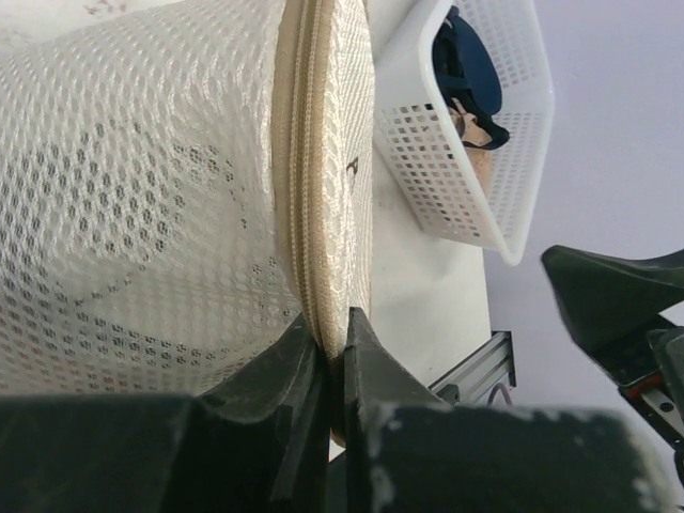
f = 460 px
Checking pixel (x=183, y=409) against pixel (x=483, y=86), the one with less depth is pixel (x=183, y=409).
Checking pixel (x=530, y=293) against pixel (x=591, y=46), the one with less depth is pixel (x=591, y=46).
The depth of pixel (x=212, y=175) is 137 millimeters.
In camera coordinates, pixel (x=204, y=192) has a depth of 140 millimeters.
